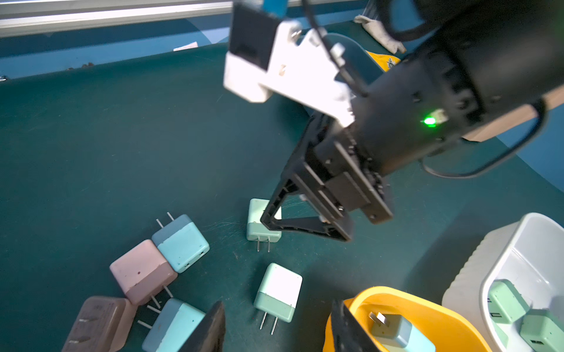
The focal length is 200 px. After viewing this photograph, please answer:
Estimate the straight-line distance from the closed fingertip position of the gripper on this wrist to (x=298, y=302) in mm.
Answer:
151

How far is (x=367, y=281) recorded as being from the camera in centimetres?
25.4

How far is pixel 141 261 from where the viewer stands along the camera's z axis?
7.33 inches

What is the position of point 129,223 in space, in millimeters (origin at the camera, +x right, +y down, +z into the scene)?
(-167, 37, 220)

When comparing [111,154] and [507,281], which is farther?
[507,281]

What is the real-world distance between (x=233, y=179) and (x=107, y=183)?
0.476 ft

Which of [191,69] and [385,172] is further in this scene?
[191,69]

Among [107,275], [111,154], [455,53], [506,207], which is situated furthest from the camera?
[506,207]

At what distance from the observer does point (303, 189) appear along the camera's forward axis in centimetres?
12.8

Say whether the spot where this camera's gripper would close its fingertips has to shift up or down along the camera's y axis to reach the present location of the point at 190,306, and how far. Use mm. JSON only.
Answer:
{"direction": "down", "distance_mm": 53}

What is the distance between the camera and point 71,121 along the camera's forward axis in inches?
9.97

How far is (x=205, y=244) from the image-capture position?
0.675 feet

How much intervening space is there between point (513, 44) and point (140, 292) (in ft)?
0.898

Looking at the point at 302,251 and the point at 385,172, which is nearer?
the point at 385,172

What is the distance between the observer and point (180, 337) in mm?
170

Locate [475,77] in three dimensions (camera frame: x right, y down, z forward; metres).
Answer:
(0.083, -0.044, 0.083)

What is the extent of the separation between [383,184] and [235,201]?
0.601ft

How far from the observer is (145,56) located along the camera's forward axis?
32.7 cm

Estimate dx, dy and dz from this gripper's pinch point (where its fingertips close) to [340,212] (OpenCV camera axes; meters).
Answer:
(0.040, -0.035, 0.032)

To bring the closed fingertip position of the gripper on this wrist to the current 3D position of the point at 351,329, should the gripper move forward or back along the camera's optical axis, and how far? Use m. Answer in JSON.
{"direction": "back", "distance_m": 0.024}

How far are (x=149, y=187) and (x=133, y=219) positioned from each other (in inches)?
1.52

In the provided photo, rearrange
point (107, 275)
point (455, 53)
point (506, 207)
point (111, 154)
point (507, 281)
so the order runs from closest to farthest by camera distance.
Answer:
1. point (455, 53)
2. point (107, 275)
3. point (111, 154)
4. point (507, 281)
5. point (506, 207)

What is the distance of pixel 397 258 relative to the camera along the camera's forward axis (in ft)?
0.909

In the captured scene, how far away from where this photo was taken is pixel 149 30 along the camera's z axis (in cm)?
32.1

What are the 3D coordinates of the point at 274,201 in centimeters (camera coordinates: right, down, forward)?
(-0.4, 1.0, 15.6)

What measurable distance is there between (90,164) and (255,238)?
0.706ft
